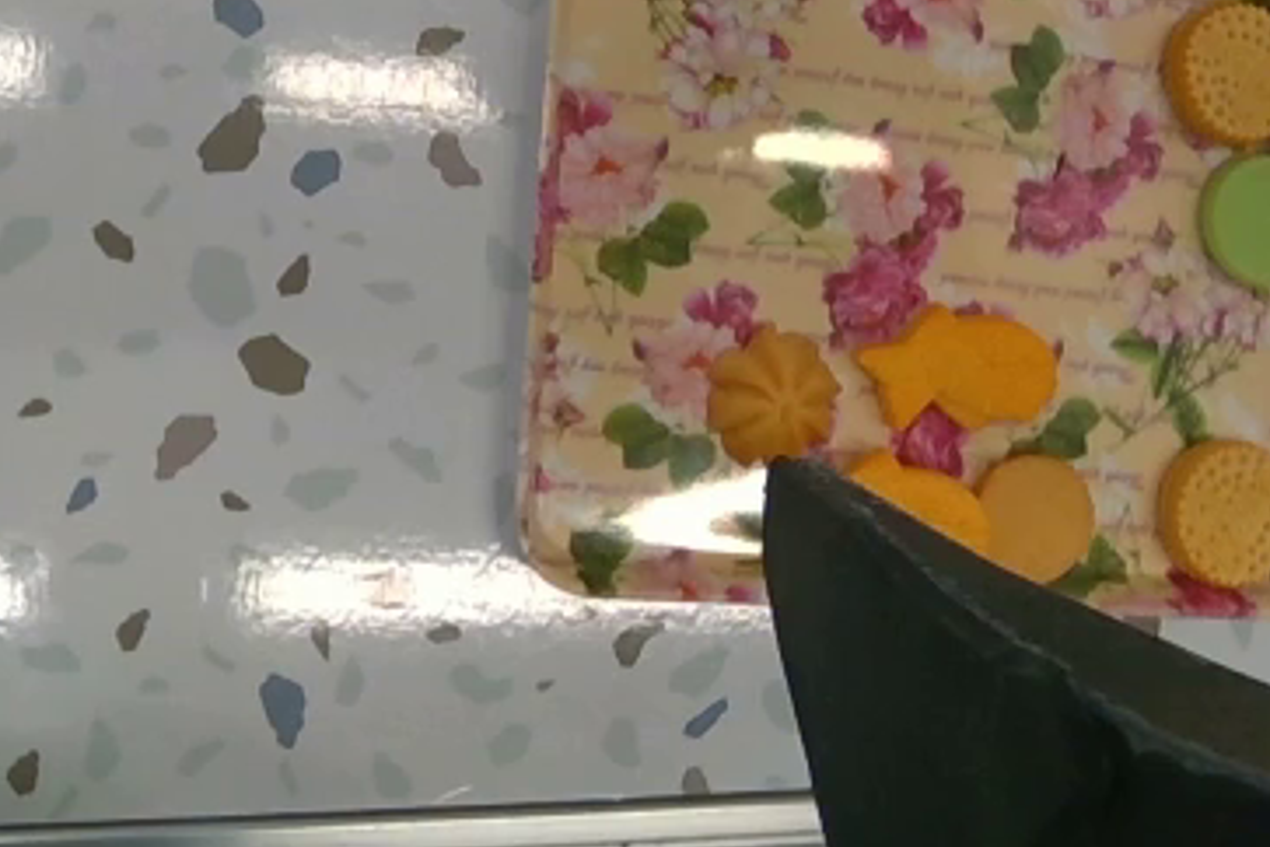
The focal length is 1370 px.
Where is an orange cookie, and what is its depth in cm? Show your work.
Location: (1229, 54)
Endpoints: (1231, 5), (1231, 145)
Size in pixels = 145 - 5 = 140 px
Actual size ≈ 4.7 cm
Depth = focal length * actual size / size in pixels = 1370 * 4.7 / 140 = 46.0 cm
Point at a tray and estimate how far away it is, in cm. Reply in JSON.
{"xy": [830, 120], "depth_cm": 42.7}
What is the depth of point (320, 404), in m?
0.40
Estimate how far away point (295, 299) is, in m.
0.40
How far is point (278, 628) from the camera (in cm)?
39.3
